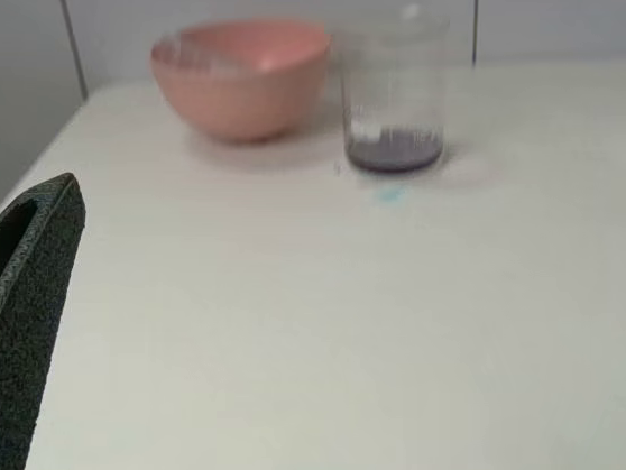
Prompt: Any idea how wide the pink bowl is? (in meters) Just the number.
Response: 0.129

